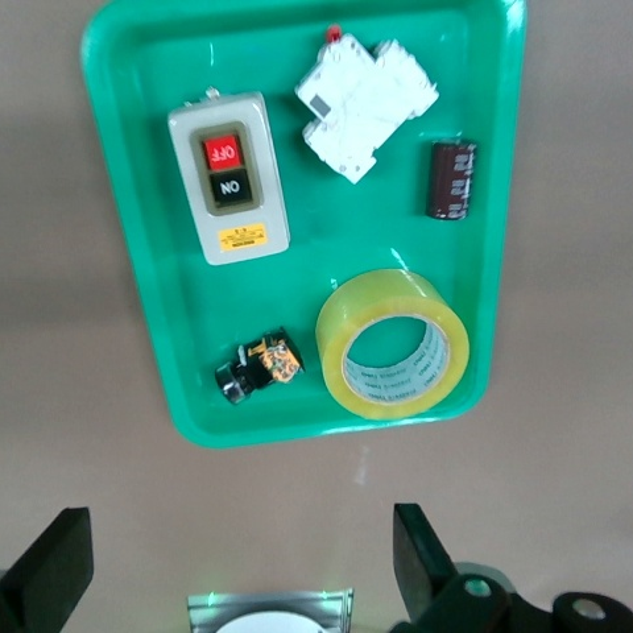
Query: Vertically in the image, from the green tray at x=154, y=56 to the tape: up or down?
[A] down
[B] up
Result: A
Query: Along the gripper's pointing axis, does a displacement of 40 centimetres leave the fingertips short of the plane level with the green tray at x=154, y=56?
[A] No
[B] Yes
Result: A
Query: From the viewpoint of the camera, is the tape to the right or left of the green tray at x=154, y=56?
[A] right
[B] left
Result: A
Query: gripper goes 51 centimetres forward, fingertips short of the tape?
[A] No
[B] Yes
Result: A
